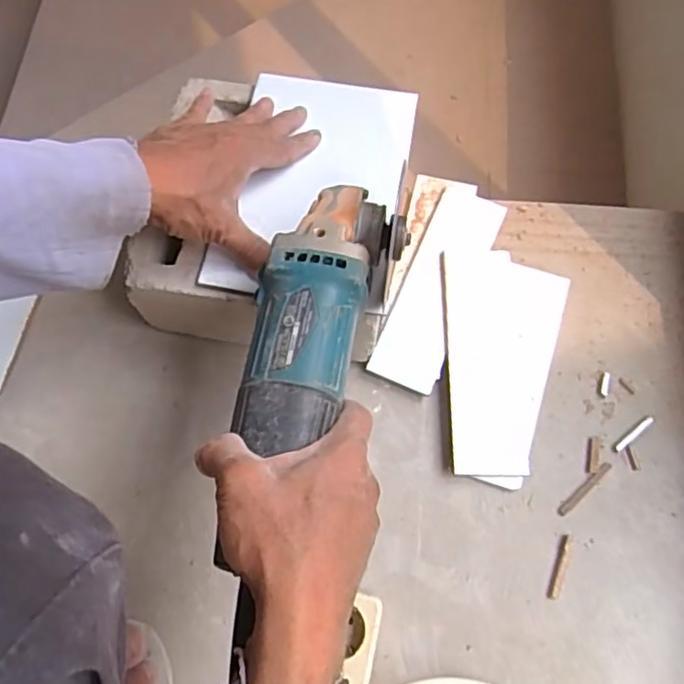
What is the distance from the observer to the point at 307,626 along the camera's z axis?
265mm

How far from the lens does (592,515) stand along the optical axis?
1.603 feet

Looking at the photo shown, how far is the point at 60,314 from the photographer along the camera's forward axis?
21.92 inches

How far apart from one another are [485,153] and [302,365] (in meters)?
0.571

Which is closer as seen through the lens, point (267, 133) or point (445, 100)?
point (267, 133)

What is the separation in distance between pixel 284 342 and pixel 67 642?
23.0 cm

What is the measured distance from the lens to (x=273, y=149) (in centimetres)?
46.1

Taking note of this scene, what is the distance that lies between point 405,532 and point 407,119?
0.334m

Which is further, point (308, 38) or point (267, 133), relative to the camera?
point (308, 38)

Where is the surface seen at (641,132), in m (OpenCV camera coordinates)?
(0.380, -0.266, 0.790)

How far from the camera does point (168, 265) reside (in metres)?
0.469

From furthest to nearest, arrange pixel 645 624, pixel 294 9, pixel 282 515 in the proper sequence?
pixel 294 9, pixel 645 624, pixel 282 515

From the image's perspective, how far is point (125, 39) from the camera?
1.270 metres

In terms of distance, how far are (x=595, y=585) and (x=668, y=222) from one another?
0.335 metres

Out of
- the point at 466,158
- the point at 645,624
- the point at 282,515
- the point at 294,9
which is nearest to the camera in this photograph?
the point at 282,515

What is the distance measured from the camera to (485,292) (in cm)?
55.2

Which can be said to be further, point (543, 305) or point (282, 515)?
point (543, 305)

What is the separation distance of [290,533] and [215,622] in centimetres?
23.8

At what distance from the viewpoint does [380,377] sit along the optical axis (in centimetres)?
52.8

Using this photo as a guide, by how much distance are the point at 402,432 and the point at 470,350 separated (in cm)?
9.2

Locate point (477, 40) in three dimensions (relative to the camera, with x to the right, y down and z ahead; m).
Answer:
(0.191, -0.425, 0.878)

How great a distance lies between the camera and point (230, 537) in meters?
0.291

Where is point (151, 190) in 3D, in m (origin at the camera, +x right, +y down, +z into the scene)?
(-0.118, -0.094, 0.386)
